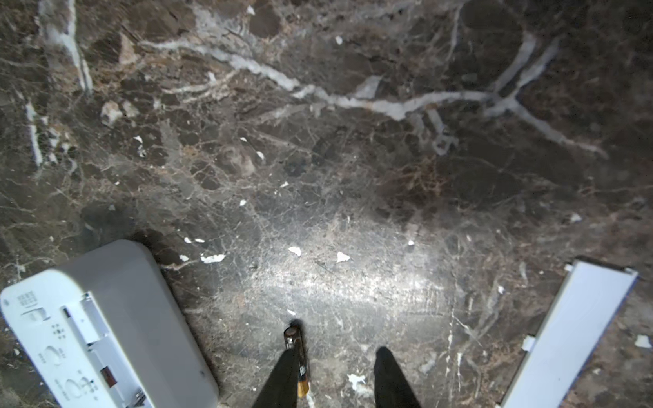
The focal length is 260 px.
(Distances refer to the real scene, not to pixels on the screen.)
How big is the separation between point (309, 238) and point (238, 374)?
116mm

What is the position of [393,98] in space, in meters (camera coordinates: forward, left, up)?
(0.125, -0.032, 0.046)

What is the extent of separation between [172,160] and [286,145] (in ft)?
0.246

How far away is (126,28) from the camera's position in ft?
0.493

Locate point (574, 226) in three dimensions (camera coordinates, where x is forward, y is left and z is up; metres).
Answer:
(0.118, -0.114, -0.010)

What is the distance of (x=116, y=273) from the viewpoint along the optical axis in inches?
6.15

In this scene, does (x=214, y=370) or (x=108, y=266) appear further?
(x=214, y=370)

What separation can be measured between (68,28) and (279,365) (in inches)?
8.33

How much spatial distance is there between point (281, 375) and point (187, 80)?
0.478 feet

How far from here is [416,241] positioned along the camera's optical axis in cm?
13.7

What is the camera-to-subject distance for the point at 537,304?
129 millimetres

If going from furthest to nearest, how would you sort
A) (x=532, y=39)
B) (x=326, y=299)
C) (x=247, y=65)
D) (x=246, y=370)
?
(x=246, y=370)
(x=326, y=299)
(x=247, y=65)
(x=532, y=39)

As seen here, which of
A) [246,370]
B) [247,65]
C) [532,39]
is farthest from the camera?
[246,370]

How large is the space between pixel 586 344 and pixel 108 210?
290 millimetres

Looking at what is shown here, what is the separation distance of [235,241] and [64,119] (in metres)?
0.135

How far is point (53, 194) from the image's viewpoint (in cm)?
19.4

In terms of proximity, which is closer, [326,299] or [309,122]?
[309,122]

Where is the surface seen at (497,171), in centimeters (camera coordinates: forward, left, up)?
(12.1, -8.0, 1.4)

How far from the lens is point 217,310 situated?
18.1 cm

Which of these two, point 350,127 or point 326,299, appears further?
point 326,299

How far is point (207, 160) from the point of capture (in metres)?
0.157

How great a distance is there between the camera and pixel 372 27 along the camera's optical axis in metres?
0.120

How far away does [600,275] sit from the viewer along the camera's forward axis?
0.117 m
